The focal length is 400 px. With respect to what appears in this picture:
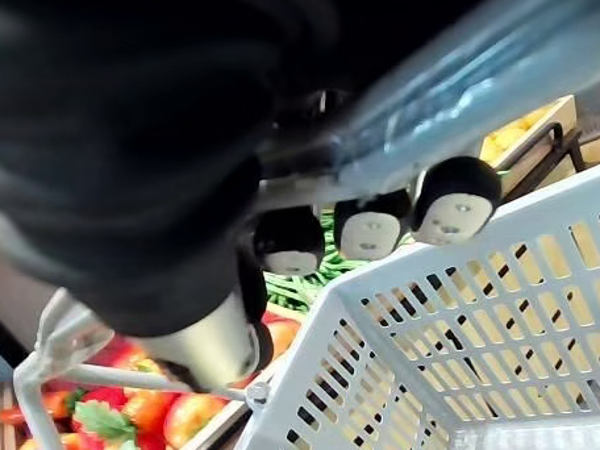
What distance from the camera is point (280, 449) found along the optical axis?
0.24 m

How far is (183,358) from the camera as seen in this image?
8.0 centimetres

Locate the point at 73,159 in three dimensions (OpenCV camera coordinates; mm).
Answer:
(-28, -8, 49)

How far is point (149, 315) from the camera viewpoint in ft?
0.23

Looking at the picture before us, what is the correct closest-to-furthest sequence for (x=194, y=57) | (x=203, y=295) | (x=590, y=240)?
(x=194, y=57) < (x=203, y=295) < (x=590, y=240)

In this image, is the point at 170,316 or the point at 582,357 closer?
the point at 170,316

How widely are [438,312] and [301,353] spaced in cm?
11.3

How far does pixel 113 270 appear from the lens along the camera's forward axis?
0.202 feet

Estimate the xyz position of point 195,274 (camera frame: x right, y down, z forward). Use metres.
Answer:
(-0.018, 0.009, 0.067)

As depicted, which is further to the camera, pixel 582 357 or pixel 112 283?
pixel 582 357

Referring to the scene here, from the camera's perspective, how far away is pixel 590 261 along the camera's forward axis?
258 mm

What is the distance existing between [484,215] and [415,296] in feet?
0.71

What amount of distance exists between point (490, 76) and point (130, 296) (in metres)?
0.06

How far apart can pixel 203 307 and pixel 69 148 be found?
0.04 meters

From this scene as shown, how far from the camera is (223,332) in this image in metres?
0.08

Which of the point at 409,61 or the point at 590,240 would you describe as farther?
the point at 590,240

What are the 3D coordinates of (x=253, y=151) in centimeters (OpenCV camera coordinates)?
(-0.7, -1.1, 6.4)

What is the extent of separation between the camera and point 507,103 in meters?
0.06

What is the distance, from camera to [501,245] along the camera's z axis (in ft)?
0.87

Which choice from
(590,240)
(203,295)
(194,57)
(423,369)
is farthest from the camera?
(423,369)

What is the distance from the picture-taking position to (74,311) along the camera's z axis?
12.1cm

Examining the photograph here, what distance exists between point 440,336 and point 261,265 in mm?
249

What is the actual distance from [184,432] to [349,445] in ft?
0.86
